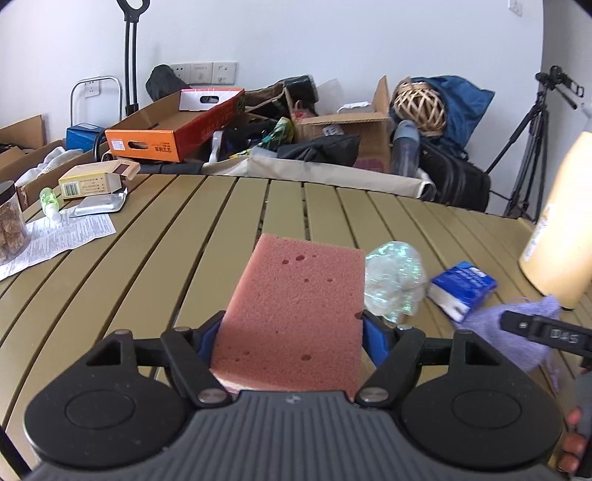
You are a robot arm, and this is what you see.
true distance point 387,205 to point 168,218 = 14.1 inches
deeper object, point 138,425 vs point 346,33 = Point 346,33
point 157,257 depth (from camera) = 11.0 inches
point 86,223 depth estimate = 12.5 inches
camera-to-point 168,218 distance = 13.7 inches
